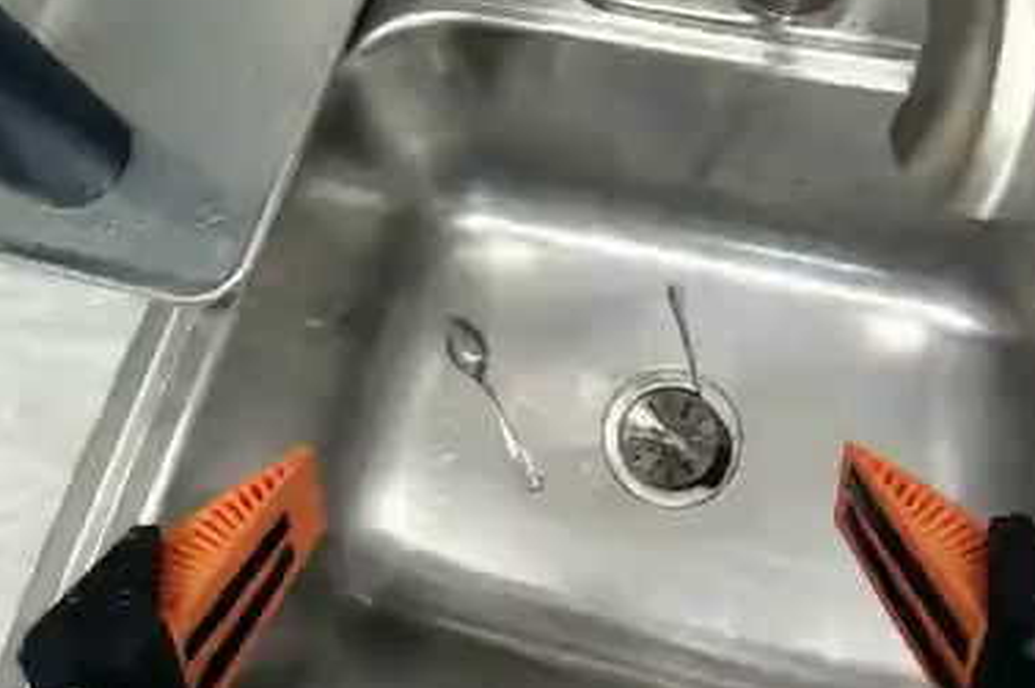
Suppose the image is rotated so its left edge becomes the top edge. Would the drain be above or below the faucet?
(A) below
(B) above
(B)
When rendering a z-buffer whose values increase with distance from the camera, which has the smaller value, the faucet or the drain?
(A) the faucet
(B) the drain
(A)
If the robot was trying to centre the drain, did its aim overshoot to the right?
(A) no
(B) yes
(A)
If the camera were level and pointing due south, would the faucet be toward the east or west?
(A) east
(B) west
(B)
